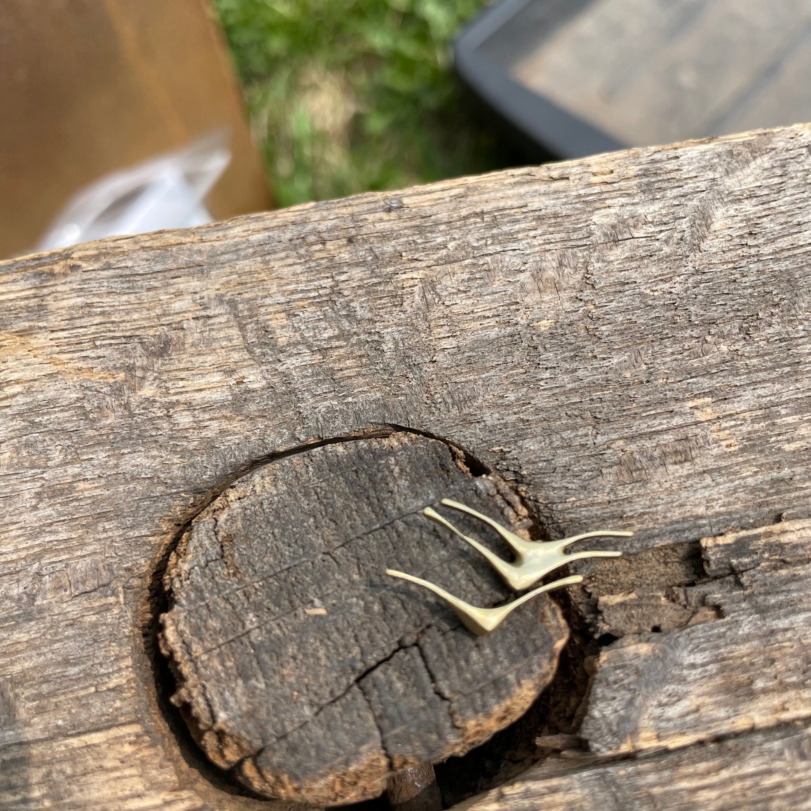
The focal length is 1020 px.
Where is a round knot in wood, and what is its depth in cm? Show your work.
Location: (345, 623)
Opposite edges: (174, 698), (527, 523)
Size in the image = √((527 - 174)² + (698 - 523)²) = 394 px
Physical size ≈ 4.7 cm
Distance = focal length × physical size / size in the image = 1020 × 4.7 / 394 = 12.2 cm
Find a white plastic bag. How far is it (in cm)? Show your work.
Location: (143, 196)
Opposite edges: (37, 246), (229, 159)
Size in the image = √((229 - 37)² + (246 - 159)²) = 211 px
Physical size ≈ 5.3 cm
Distance = focal length × physical size / size in the image = 1020 × 5.3 / 211 = 25.6 cm
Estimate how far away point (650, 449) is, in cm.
13.0
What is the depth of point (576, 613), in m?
0.125
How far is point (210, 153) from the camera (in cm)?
25.6
